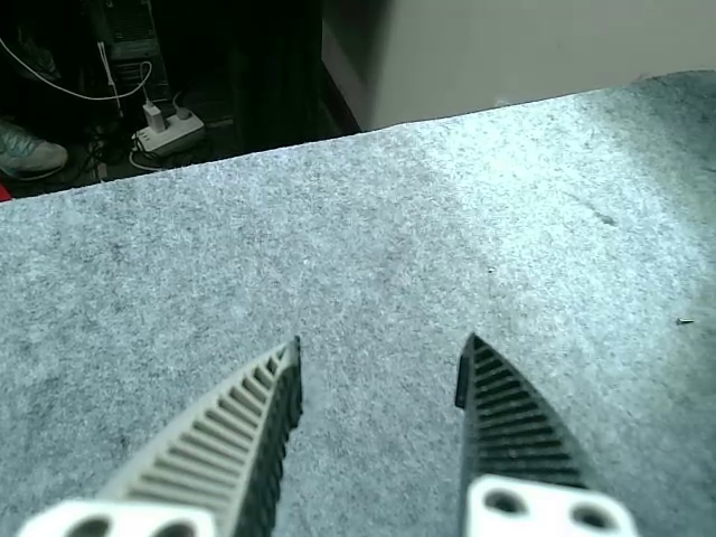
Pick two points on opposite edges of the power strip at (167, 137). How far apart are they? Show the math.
Physical size: about 13.5 cm
Edge pixels: (143, 148), (201, 122)
Size in the image = sqrt((201 - 143)^2 + (148 - 122)^2) = 64 px
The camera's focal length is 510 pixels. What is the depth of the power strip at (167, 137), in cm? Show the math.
Distance from the camera = focal length * physical size / size in the image = 510 * 13.5 / 64 = 107.6 cm
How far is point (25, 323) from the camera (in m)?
0.23
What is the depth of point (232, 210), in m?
0.27
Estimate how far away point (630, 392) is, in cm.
25.4
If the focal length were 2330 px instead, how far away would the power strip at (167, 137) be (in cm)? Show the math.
Distance from the camera = focal length * physical size / size in the image = 2330 * 13.5 / 64 = 491.5 cm
